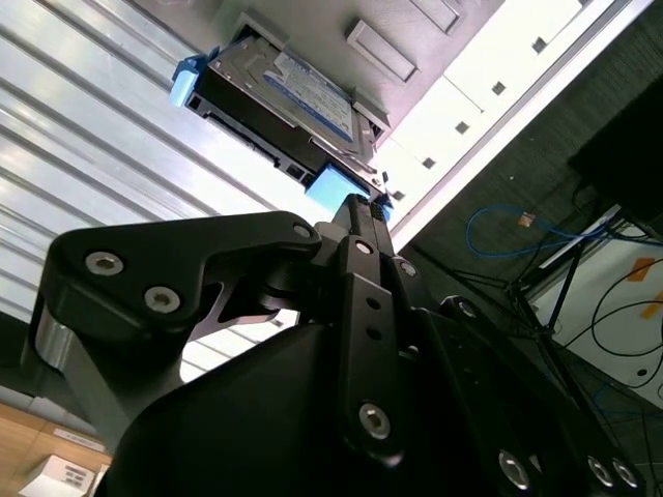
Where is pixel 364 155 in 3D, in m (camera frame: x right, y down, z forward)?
(0.018, -0.049, 0.221)

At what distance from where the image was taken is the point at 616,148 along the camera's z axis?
3.617 ft

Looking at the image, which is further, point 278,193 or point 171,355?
point 278,193

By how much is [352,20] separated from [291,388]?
28.7cm

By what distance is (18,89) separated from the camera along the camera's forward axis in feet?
1.077

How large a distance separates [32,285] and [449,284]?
1.268 meters

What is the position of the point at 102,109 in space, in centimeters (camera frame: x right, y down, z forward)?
(-18.9, -11.4, 33.6)

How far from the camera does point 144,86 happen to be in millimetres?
326

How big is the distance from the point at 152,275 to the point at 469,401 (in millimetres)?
63

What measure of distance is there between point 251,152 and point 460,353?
0.997 feet

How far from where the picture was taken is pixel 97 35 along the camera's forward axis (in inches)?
12.07

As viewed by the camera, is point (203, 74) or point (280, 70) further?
point (280, 70)

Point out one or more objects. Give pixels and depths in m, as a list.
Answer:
- disk (285, 98): 0.203 m

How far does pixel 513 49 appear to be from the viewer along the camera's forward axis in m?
0.308

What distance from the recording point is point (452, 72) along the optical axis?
31.8 centimetres

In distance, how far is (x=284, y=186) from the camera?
0.373 metres

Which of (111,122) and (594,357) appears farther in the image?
(594,357)

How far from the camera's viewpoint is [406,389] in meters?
0.079
